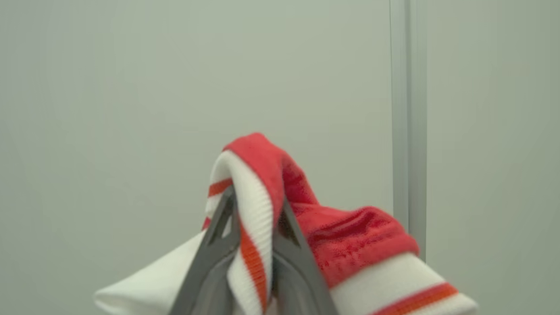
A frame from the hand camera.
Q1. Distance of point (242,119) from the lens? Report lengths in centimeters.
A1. 44.9 cm

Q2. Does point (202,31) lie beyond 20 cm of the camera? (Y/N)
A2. Y

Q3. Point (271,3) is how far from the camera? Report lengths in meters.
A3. 0.455 m

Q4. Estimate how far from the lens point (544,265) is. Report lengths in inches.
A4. 20.1 in

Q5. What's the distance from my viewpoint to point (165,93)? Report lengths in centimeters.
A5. 44.0 cm

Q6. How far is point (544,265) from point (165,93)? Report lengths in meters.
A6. 0.604 m

